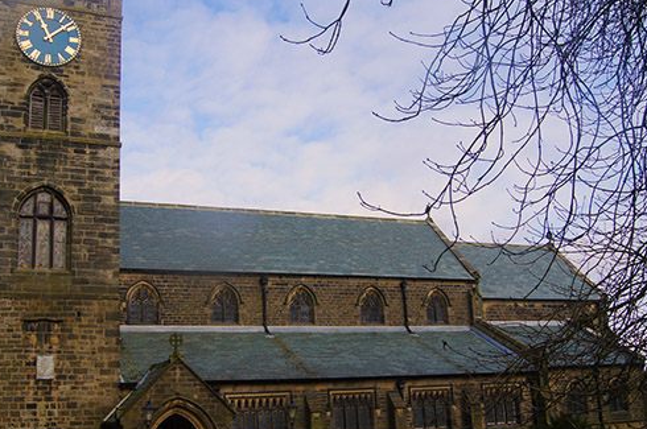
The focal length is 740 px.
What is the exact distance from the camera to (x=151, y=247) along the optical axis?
27.1m

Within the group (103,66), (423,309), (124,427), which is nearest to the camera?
(124,427)

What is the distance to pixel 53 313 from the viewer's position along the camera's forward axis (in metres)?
21.1

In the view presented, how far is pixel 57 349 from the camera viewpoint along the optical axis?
2088 cm

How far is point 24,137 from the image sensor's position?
71.7 feet

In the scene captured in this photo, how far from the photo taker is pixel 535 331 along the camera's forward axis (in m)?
6.14

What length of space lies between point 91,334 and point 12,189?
4872 mm

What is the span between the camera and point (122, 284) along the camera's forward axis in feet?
83.1

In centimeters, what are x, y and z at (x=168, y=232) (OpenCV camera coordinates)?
(-604, 73, 2848)

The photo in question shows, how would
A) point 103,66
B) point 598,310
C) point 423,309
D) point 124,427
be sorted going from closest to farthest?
point 598,310, point 124,427, point 103,66, point 423,309

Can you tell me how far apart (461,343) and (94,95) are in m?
16.7

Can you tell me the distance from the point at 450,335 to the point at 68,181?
16.3 metres

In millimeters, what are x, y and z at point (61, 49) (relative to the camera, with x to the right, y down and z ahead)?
(-8175, -5136, 22982)

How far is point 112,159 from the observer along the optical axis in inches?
899

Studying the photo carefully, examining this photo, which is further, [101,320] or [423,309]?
[423,309]

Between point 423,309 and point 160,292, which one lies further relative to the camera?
point 423,309

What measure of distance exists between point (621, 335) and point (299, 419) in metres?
19.8

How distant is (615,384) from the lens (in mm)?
5404

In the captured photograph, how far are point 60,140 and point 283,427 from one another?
1138 cm

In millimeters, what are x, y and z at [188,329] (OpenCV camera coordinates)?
(-4835, 4107, 26037)

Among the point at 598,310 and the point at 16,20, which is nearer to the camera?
the point at 598,310

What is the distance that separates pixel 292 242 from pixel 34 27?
13.0 m

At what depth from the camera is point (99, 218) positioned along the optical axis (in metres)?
22.4
